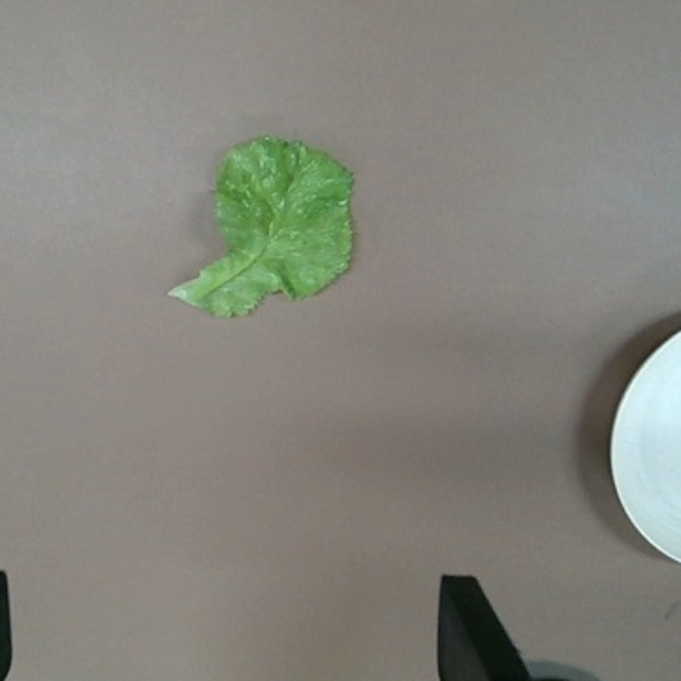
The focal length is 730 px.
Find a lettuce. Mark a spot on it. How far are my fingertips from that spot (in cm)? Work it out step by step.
Where the fingertips would meet: at (223, 616), depth ≈ 16.4 cm
Lettuce: at (283, 190), depth ≈ 57.9 cm
Forward = object depth - fingertip depth = 57.9 - 16.4 = 41.5 cm
Right of the fingertips ≈ 2.1 cm
Down from the fingertips ≈ -18.1 cm
Straight-line distance = √(forward² + right² + down²) = √(41.5² + 2.1² + (-18.1)²) = 45.3 cm
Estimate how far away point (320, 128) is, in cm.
58.1
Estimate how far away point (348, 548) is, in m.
0.64
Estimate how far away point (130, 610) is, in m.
0.65
